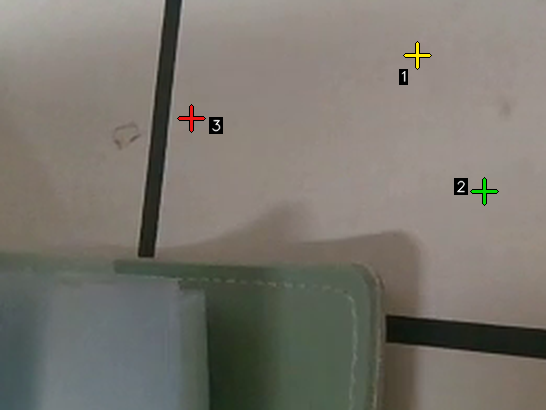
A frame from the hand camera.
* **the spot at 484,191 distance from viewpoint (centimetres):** 11.5
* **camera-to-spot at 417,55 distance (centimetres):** 12.5
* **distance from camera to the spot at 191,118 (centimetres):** 14.9
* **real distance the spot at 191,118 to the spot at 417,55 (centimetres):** 4.3
